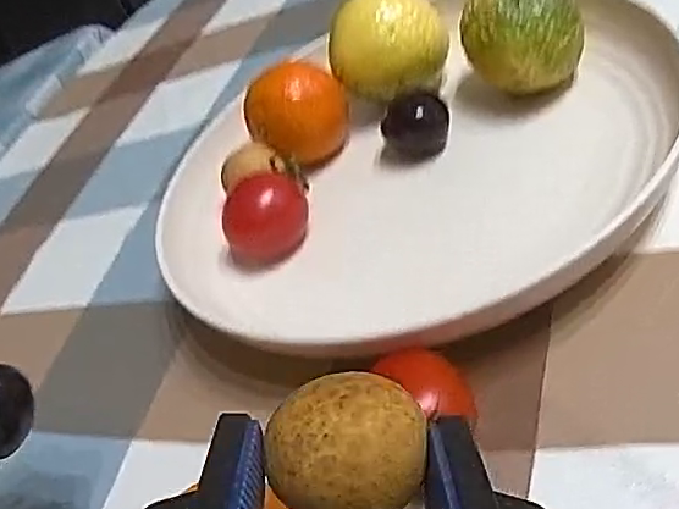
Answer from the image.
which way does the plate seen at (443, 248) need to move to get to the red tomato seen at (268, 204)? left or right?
left

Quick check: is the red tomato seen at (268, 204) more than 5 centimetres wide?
no

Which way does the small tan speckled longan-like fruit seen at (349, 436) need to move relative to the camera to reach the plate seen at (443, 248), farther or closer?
farther

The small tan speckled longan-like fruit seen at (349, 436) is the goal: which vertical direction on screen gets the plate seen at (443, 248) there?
down

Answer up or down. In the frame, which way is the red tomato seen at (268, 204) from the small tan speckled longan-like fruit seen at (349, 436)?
up

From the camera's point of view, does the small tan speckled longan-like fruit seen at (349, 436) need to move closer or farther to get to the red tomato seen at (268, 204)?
farther

